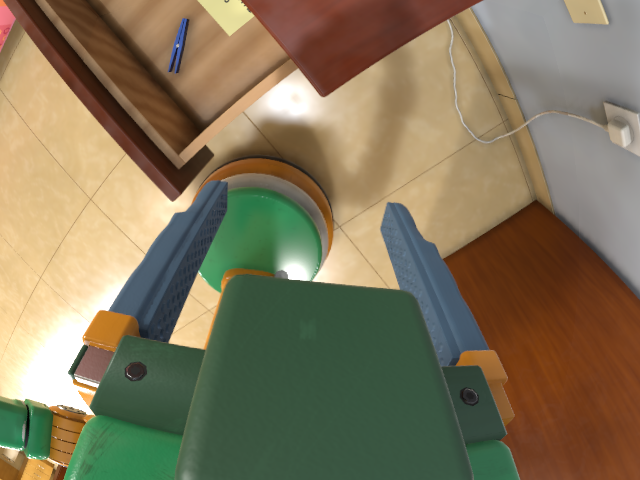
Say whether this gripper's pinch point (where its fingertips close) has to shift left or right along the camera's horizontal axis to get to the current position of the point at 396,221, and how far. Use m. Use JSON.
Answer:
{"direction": "right", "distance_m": 0.042}

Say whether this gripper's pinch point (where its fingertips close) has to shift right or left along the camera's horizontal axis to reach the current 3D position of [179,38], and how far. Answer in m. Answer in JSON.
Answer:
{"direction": "left", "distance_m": 0.166}

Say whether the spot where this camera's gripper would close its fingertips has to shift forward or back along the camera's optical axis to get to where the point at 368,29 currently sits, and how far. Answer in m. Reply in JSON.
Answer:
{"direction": "forward", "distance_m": 0.054}

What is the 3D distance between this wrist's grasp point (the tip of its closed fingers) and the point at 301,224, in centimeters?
61.5

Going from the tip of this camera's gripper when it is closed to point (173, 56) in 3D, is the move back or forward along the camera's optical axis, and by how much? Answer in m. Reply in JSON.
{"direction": "forward", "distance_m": 0.171}

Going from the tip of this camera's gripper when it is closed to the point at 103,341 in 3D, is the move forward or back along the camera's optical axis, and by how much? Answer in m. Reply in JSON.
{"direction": "back", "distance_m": 0.103}

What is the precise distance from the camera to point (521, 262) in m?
0.852

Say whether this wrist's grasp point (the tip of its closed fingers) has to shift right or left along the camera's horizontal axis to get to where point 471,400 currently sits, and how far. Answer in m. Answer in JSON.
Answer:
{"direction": "right", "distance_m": 0.038}

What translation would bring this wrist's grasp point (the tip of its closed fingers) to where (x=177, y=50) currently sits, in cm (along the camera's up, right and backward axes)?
(22.0, -17.1, -17.2)

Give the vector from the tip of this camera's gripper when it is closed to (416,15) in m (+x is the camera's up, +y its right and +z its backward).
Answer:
(0.161, 0.084, -0.046)

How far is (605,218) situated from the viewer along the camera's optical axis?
1.882 ft

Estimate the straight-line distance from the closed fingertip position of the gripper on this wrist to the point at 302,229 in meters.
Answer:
0.622

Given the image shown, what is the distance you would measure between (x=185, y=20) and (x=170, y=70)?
0.068 m

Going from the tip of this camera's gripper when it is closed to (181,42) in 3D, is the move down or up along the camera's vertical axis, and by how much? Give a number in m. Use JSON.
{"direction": "up", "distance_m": 0.225}

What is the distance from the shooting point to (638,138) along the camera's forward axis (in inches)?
12.94

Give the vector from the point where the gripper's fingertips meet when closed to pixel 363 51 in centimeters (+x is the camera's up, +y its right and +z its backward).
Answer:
(13.2, 4.1, -6.3)

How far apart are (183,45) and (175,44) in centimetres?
1.0

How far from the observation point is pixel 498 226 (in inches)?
39.85

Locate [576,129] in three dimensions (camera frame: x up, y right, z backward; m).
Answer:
(0.231, 0.537, -0.519)
